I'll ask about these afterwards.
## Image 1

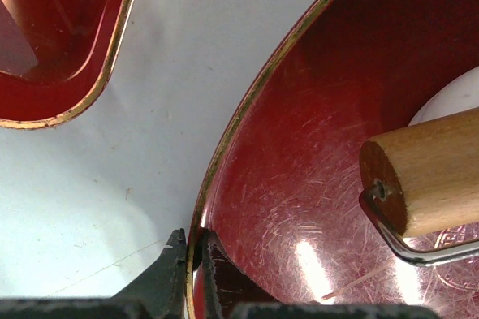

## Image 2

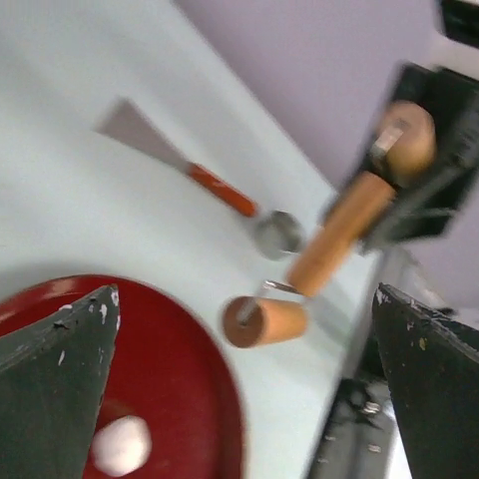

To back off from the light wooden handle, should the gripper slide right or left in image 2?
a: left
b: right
a

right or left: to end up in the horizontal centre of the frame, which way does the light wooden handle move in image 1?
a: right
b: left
b

